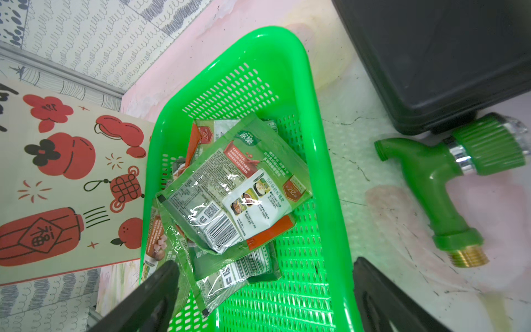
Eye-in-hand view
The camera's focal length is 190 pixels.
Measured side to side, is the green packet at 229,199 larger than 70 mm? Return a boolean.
true
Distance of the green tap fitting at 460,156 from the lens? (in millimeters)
136 mm
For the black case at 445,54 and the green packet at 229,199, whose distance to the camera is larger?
the green packet
